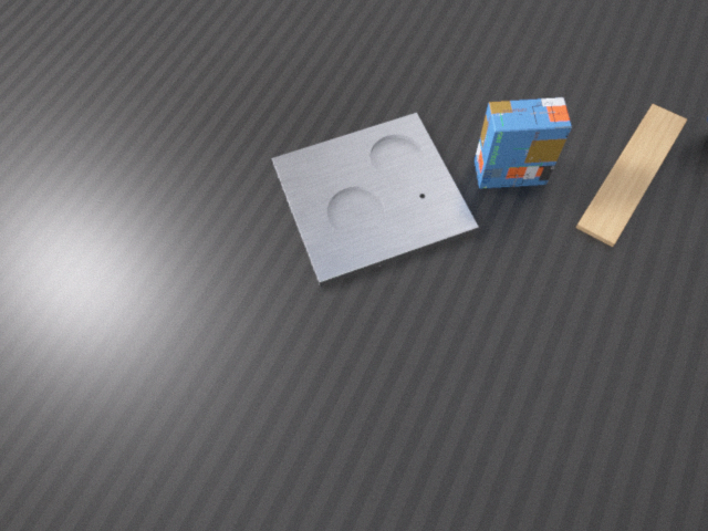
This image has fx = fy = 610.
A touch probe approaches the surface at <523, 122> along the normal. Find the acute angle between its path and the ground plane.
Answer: 90 deg
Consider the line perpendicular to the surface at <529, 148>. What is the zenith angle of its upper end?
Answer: 90 deg
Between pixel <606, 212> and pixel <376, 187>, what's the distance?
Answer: 175 mm
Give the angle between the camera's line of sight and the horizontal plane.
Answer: 63 deg
